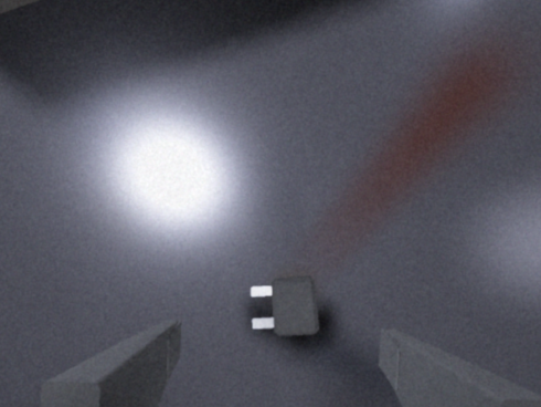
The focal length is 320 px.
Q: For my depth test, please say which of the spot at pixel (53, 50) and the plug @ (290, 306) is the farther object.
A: the spot at pixel (53, 50)
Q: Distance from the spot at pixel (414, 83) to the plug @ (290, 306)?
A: 0.217 m
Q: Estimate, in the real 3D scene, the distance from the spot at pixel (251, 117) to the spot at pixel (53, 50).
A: 0.217 m
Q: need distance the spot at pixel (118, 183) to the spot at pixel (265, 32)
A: 0.195 m
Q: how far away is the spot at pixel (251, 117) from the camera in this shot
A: 0.281 m
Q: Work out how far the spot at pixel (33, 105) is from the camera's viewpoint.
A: 0.300 m
